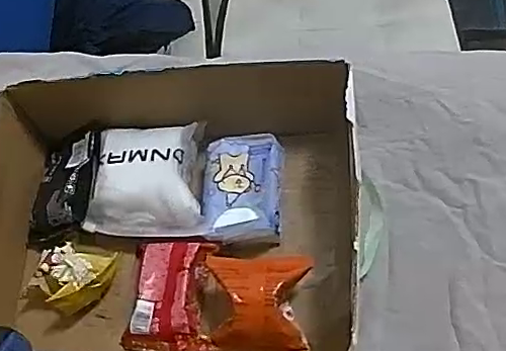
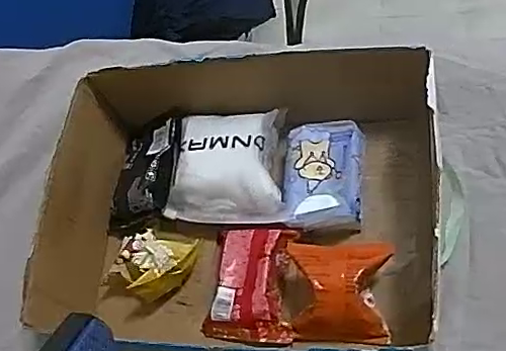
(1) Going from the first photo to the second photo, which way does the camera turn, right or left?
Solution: Left
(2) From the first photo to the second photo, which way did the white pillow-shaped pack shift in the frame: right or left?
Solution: Right
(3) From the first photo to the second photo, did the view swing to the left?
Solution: Yes
